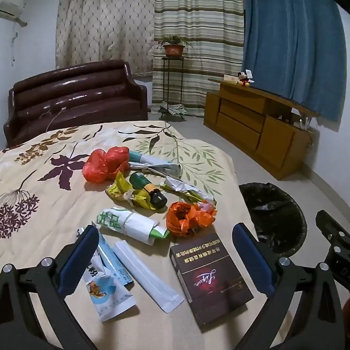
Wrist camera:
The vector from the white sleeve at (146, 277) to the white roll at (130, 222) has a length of 0.063 m.
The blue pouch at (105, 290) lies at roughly 0.115 m from the camera.
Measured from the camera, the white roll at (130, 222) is 0.172 m away.
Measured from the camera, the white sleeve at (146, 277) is 0.139 m away.
